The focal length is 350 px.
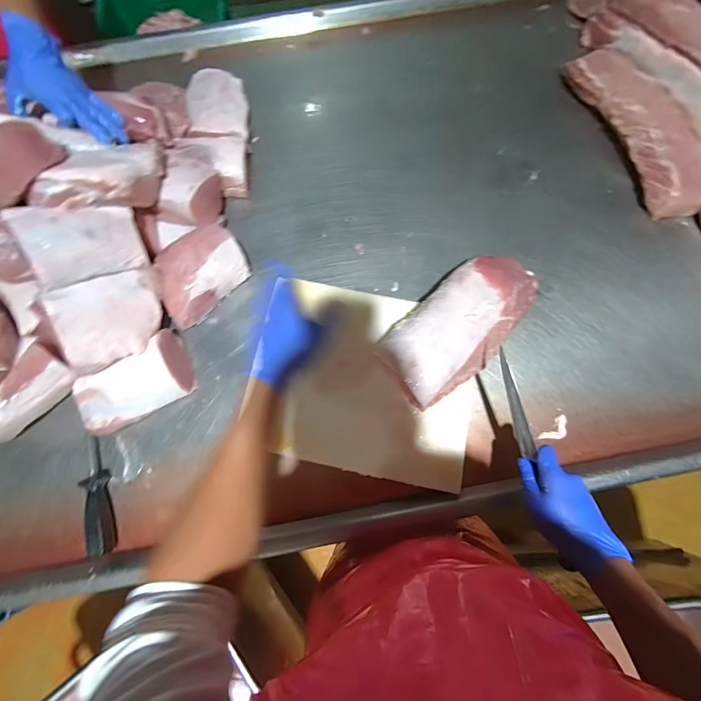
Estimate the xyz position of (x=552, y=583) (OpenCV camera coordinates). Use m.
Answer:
(0.453, 0.523, 0.782)

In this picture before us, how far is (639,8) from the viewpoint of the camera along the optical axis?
2.294 feet

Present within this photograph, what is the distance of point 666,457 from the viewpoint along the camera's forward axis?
0.567m

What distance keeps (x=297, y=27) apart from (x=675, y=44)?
79.4 centimetres

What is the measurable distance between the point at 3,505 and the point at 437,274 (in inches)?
32.89

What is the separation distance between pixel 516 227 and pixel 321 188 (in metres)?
0.404

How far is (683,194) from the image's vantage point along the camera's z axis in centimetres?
65.5

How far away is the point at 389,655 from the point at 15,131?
71.1 centimetres

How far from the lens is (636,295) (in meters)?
0.646

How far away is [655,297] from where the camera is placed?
644 mm

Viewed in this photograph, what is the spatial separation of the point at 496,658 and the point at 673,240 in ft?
2.608

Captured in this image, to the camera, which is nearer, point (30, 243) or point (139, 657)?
point (139, 657)

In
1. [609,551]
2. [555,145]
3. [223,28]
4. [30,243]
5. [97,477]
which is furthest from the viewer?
[223,28]

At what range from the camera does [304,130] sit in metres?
0.761

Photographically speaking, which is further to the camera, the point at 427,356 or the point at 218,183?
the point at 218,183

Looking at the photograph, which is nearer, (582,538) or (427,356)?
(582,538)

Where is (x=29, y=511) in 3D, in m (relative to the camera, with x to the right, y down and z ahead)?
(-0.512, 0.257, 0.555)

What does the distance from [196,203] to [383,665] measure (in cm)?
66.5

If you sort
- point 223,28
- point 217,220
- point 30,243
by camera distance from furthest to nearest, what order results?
point 223,28, point 217,220, point 30,243

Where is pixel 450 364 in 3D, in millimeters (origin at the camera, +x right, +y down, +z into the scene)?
(153, 22, 533)

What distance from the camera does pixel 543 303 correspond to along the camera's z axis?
0.657m

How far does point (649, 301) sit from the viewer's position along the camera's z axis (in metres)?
0.643

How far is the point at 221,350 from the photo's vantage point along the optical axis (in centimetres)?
64.2
